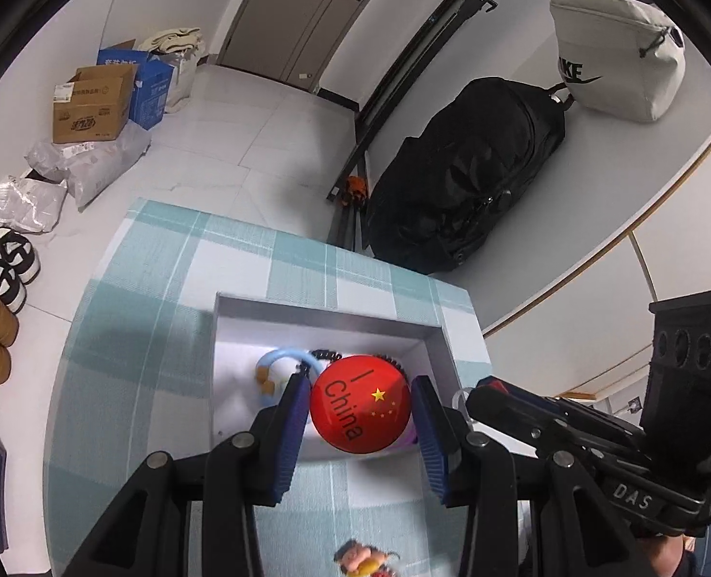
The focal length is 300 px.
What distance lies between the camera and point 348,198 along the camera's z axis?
1104mm

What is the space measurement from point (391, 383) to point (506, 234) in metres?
0.47

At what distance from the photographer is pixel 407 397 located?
112 millimetres

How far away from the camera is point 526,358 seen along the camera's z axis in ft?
1.99

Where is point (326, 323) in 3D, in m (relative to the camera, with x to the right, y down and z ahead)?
(-0.021, 0.025, 0.210)

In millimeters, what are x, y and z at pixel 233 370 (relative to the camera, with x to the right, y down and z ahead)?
(-90, 59, 198)

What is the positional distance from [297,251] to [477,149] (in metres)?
0.31

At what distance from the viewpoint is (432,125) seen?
505mm

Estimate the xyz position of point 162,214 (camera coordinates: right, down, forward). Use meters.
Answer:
(-0.189, -0.077, 0.242)

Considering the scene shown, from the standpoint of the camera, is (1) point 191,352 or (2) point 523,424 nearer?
(2) point 523,424

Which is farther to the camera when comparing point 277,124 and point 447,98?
point 277,124

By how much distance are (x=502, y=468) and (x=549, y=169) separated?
53.2 centimetres

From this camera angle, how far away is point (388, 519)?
0.583 feet

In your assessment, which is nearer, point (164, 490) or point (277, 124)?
point (164, 490)

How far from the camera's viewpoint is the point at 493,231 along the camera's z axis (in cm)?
51.4

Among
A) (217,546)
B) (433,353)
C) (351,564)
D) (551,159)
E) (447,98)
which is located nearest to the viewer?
(217,546)

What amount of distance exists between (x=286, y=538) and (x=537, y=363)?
28.07 inches

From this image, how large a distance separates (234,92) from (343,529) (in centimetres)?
200.9

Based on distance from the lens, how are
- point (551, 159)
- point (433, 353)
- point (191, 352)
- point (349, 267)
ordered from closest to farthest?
point (191, 352) < point (433, 353) < point (349, 267) < point (551, 159)

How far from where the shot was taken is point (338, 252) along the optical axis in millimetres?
335

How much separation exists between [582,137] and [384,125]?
3.573 feet

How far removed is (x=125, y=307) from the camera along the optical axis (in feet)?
0.58

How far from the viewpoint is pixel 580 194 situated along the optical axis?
1.139 ft
